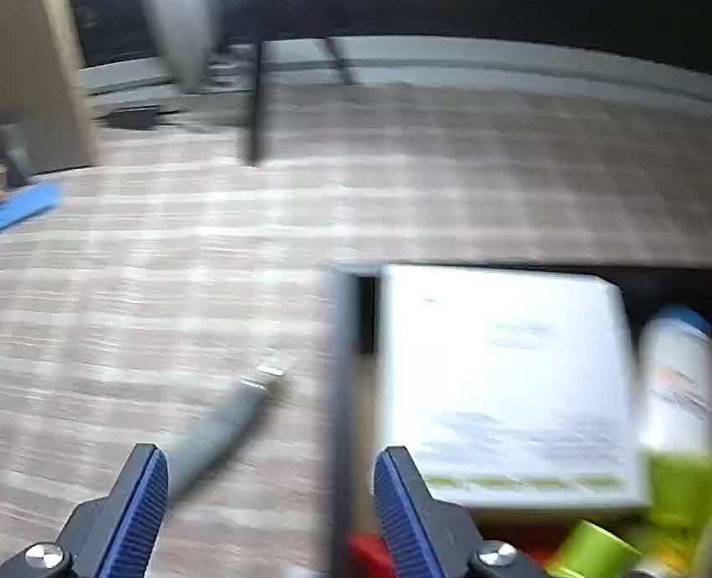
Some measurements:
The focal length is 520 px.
Input: How far away from the viewer does point [310, 364] sit?
Output: The camera is 29.8 cm from point [310, 364].
Input: How far does the camera sit from point [189, 444]?
Output: 26.0 cm from the camera.
Input: In terms of depth, which comes first from the camera: point [490, 127] or point [126, 532]?
Output: That would be point [126, 532].
Input: How far is point [126, 532] from point [653, 16]?
Output: That's roughly 66.1 cm.
Input: depth from camera for point [653, 16]
Output: Roughly 46.9 cm.
Input: What's the depth of point [460, 136] in this frame?
Output: Its depth is about 42.9 cm.
